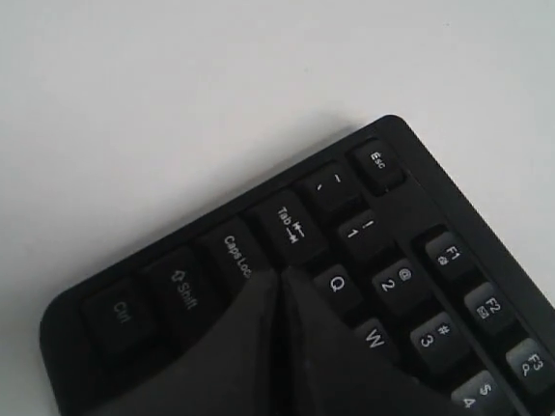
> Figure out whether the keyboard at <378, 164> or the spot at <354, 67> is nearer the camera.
The keyboard at <378, 164>
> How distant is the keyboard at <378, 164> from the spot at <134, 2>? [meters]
0.128m
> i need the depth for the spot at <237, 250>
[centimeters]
14.9cm
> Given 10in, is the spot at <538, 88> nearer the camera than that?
Yes
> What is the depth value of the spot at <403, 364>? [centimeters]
14.1cm
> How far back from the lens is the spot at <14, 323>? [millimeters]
155mm
